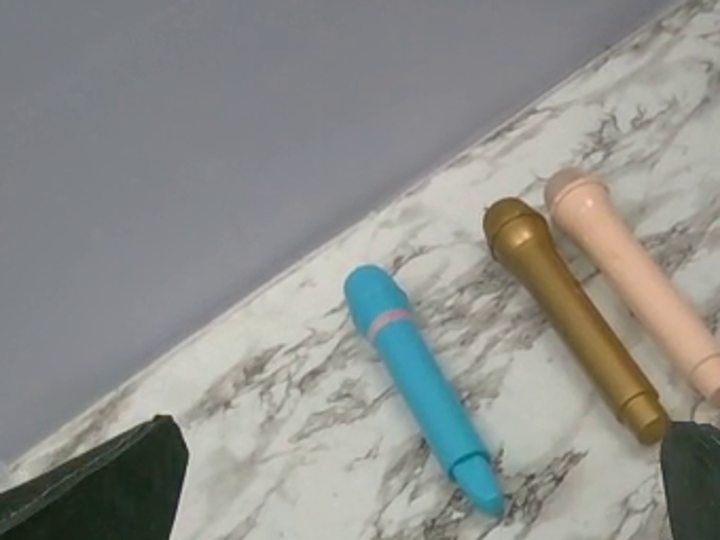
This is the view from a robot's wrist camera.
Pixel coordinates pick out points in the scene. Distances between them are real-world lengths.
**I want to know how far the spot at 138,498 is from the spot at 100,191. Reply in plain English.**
Straight line: 55.3 cm.

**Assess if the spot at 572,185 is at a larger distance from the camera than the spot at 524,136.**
no

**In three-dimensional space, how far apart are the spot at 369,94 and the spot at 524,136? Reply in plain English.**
Around 15.0 cm.

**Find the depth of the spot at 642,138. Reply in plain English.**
That's 69.8 cm.

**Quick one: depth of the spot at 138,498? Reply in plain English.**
It's 13.3 cm away.

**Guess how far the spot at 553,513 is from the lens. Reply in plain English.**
The depth is 49.2 cm.

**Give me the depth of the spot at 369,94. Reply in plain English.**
The depth is 71.8 cm.

